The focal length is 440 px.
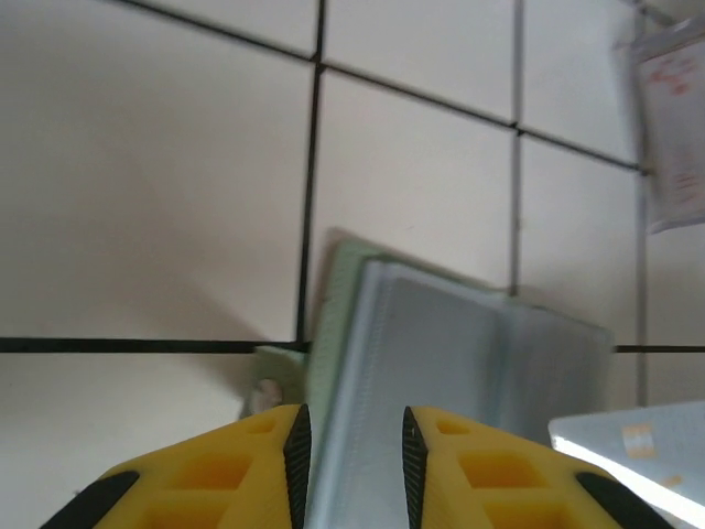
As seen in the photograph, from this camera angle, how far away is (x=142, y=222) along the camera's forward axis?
126 mm

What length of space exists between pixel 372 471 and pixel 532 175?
0.147 metres

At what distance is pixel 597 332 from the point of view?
0.220 metres

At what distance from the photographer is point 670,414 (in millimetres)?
137

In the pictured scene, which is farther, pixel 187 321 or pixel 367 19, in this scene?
pixel 367 19

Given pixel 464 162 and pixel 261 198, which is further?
pixel 464 162

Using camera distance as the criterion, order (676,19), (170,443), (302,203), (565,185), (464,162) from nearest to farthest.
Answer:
(170,443), (302,203), (464,162), (565,185), (676,19)

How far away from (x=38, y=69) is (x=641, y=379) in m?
0.294

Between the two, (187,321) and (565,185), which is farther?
(565,185)

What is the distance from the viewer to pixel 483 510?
0.054 metres

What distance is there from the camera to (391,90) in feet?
0.554

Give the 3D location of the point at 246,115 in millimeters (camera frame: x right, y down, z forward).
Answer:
(-34, -50, 142)

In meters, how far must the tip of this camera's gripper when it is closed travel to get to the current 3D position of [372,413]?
0.067

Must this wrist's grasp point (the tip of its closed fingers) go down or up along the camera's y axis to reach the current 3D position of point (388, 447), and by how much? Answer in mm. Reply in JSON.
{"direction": "down", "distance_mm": 32}

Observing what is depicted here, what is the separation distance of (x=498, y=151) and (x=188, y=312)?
0.480 ft

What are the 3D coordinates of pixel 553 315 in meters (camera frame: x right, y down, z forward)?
(0.096, 0.023, 0.205)

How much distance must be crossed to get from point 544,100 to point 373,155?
0.105m

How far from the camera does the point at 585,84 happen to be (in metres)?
0.226

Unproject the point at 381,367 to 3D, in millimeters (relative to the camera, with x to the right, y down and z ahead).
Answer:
(11, 37, 160)

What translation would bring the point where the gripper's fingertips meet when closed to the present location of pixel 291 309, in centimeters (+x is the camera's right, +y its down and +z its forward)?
(-2.1, -2.0, 5.2)

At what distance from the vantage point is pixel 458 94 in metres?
0.185

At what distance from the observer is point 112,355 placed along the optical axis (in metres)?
0.121

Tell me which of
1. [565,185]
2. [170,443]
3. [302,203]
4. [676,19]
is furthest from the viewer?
[676,19]

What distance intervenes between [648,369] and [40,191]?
28.7cm

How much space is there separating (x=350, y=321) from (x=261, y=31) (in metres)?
0.104

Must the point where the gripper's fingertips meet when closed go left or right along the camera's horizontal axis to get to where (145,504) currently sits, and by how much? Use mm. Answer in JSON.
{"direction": "left", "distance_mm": 28}

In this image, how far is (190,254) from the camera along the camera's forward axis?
5.18 inches
